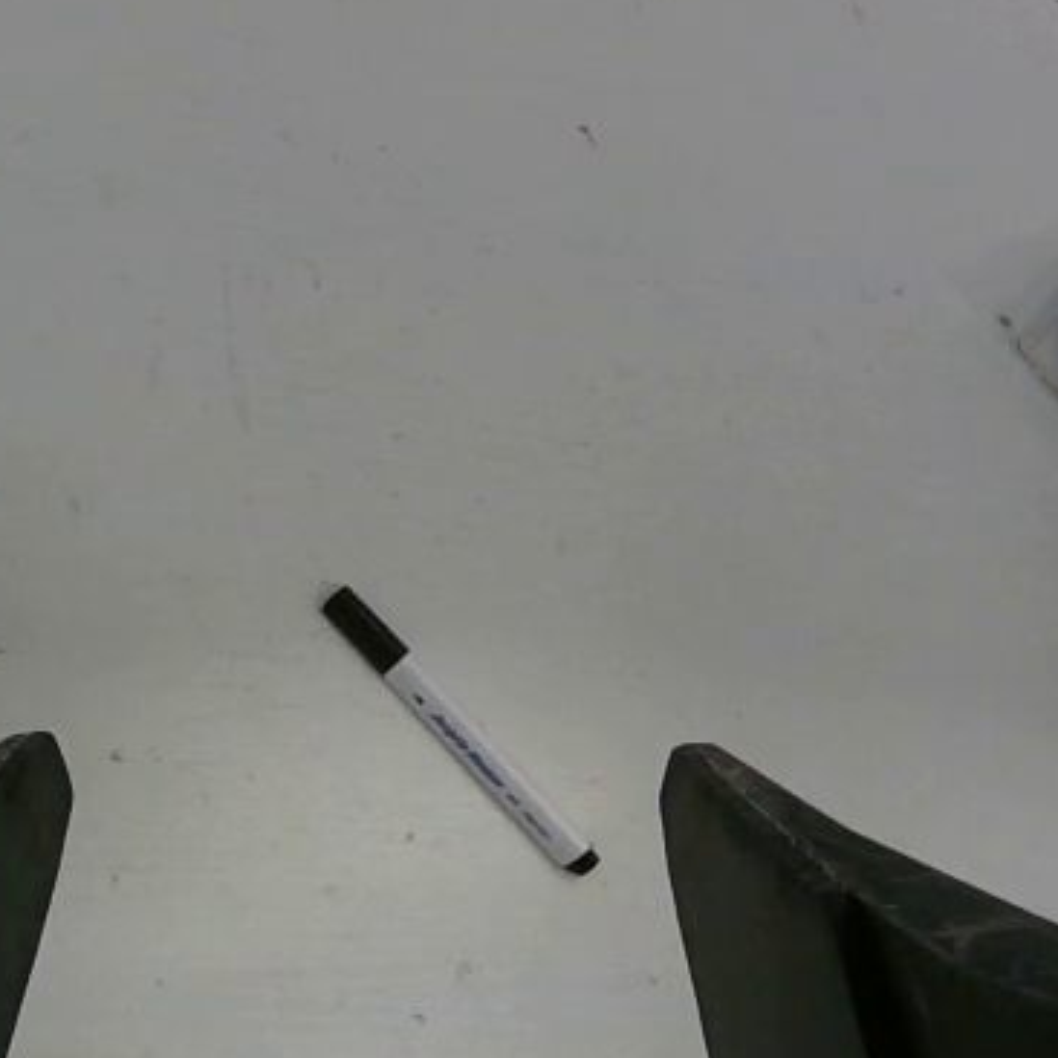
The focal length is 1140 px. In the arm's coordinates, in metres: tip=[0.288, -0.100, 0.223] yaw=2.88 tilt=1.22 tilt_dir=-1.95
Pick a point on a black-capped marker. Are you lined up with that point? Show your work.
Black-capped marker: at (385, 654)
Where the gripper would land, going straight down: (166, 901)
Offset right in the picture: about 0.064 m
Offset up in the picture: about 0.079 m
Picture right, in the arm's axes = (cos(yaw), sin(yaw)) = (cos(2.88), sin(2.88)) = (-0.966, 0.259)
Picture up, in the arm's axes = (-sin(yaw), cos(yaw)) = (-0.259, -0.966)
Move = offset right * picture right + offset up * picture up = 0.064 * (-0.966, 0.259) + 0.079 * (-0.259, -0.966) = (-0.082, -0.060) m
Target = tip + move = (0.288, -0.100) + (-0.082, -0.060) = (0.206, -0.160) m
Length of the move = sqrt((-0.082)^2 + (-0.060)^2) = 0.102 m
Lined up (within 0.02 m)? 0.102 >= 0.02, so no
